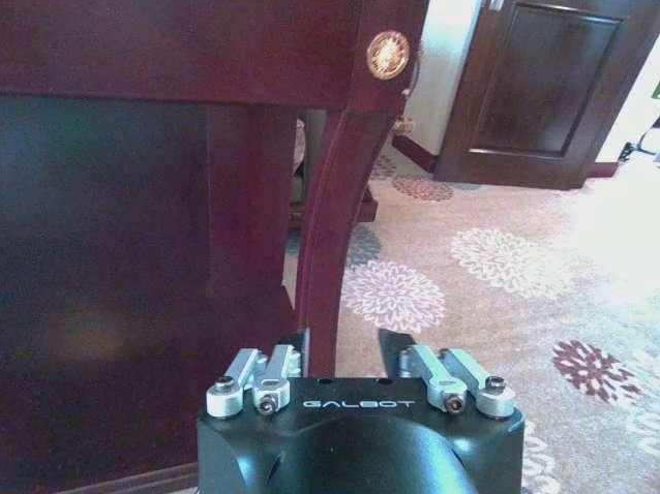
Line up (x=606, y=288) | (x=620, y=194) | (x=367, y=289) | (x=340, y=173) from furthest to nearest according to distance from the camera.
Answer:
(x=620, y=194) → (x=606, y=288) → (x=367, y=289) → (x=340, y=173)

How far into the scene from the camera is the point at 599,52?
71.36 inches

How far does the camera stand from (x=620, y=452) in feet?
2.883

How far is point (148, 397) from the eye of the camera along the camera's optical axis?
29.99 inches

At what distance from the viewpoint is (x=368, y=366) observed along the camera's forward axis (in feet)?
3.251

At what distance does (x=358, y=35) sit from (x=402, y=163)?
1887mm

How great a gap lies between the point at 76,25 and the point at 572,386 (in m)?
1.201

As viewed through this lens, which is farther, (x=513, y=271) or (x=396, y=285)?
(x=513, y=271)

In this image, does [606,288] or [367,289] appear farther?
[606,288]

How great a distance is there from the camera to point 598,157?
2346 millimetres

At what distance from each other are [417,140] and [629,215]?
3.664 feet

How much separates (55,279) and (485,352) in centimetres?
105.0

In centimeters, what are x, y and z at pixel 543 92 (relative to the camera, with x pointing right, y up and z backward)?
(99.5, 72.1, -188.4)

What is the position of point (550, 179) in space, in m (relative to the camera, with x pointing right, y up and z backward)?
(1.172, 0.360, -2.149)

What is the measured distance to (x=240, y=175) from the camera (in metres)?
0.852

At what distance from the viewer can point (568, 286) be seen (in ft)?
4.606

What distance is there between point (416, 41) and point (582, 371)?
1.041 meters

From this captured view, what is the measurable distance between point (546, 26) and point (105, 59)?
1.954 m

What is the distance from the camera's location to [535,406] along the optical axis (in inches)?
37.41

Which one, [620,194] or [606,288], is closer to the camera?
[606,288]

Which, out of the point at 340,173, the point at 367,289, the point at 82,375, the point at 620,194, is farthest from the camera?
the point at 620,194

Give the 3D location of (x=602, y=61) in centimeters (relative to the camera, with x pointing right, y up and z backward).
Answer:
(123.5, 84.2, -183.6)

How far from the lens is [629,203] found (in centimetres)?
215.8
